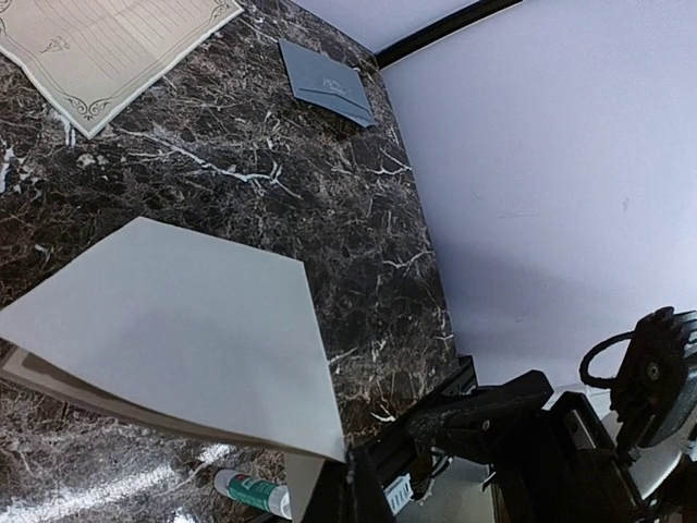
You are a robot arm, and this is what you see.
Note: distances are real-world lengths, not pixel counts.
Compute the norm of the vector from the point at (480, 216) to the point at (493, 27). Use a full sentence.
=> The Euclidean distance from the point at (480, 216) to the point at (493, 27) measures 43.3 cm.
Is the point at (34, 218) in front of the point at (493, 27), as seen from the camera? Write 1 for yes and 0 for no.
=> 1
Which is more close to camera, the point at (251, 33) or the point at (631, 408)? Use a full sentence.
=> Looking at the point at (251, 33) and the point at (631, 408), the camera sits closer to the point at (631, 408).
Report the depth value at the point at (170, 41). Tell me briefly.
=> The point at (170, 41) is at a depth of 31.8 cm.
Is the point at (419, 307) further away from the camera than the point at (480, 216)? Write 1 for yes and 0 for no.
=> 0
